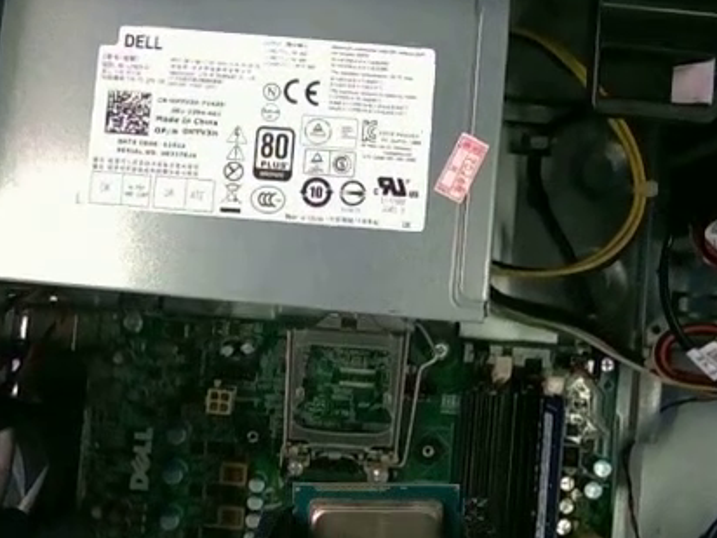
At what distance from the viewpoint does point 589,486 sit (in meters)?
0.290

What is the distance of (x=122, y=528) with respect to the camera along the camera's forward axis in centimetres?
28.8

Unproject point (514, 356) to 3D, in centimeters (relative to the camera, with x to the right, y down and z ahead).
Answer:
(6.6, 3.7, 29.6)

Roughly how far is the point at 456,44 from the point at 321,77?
0.032 meters

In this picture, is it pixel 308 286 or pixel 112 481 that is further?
pixel 112 481

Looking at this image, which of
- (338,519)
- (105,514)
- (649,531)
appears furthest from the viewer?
(649,531)

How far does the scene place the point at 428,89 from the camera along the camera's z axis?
0.522ft

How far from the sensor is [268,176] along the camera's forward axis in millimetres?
157

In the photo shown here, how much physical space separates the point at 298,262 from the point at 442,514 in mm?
66

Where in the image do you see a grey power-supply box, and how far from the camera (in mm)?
(214,136), 156 mm

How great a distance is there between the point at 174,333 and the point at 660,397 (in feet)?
0.706

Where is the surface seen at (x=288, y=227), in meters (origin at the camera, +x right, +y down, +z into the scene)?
(-0.016, -0.009, 0.156)

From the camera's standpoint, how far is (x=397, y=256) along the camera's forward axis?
0.157 metres

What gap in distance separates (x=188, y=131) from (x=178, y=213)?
0.74 inches

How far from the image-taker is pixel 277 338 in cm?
29.7

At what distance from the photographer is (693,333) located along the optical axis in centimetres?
26.4

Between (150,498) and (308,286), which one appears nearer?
(308,286)

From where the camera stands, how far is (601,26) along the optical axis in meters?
0.163
